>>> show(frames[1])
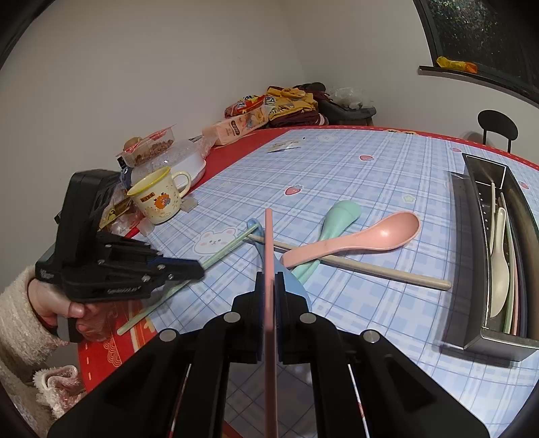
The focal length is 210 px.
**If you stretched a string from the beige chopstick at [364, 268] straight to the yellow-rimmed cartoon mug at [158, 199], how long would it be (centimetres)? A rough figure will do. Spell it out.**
Thirty-four centimetres.

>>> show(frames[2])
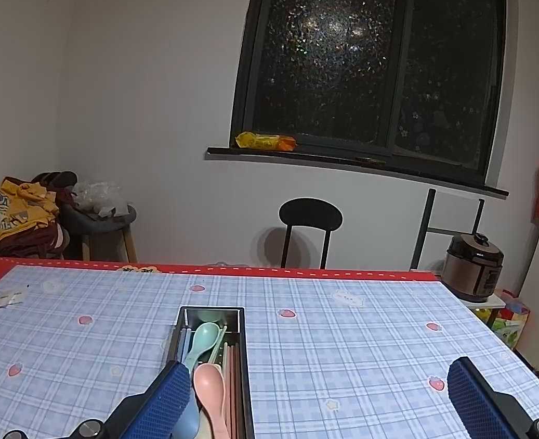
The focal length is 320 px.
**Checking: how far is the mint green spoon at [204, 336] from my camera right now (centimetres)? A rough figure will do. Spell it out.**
Forty-three centimetres.

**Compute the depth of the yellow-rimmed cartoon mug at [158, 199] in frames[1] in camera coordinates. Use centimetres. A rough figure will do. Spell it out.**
Thirty-four centimetres.

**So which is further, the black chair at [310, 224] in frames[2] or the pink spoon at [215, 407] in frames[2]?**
The black chair.

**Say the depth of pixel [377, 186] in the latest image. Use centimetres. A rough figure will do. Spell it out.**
One hundred forty-one centimetres.

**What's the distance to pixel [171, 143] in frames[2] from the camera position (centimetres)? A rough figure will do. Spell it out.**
One hundred thirty-one centimetres.

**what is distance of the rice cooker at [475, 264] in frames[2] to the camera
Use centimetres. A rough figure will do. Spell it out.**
One hundred fifteen centimetres.

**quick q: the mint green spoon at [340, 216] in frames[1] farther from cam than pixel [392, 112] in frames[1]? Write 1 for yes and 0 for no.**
0

